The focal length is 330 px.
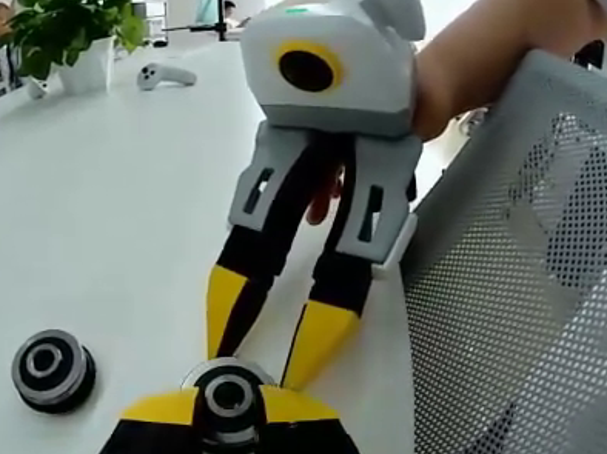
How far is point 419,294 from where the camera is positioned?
0.214 m

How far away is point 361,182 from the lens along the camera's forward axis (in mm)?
145

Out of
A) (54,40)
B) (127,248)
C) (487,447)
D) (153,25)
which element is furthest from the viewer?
(153,25)

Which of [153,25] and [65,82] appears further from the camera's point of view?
[153,25]

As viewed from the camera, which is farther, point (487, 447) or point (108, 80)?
point (108, 80)

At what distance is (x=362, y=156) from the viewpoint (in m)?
0.149

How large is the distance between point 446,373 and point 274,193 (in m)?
0.137

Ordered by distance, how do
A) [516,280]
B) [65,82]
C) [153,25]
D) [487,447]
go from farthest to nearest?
[153,25], [65,82], [516,280], [487,447]

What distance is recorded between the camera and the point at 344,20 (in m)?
0.103

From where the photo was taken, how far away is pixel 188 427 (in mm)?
80

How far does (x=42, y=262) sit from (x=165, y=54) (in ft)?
3.973

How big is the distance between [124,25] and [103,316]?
68.6 cm

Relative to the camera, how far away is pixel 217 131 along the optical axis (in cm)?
39.1

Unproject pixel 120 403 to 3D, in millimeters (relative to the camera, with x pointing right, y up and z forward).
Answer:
(-82, -83, 118)

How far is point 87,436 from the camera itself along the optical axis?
10.0cm

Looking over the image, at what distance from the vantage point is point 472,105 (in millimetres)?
216

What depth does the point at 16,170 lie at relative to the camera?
0.287m

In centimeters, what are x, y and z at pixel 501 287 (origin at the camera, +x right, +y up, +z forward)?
(11.8, -3.2, 16.4)

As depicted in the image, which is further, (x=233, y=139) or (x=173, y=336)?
(x=233, y=139)

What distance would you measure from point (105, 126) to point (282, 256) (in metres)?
0.394

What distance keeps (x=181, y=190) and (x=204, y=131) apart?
0.488 feet

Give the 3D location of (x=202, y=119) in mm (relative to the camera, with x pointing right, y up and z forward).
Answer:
(-137, 154, 427)

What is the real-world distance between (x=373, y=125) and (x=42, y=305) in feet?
0.703
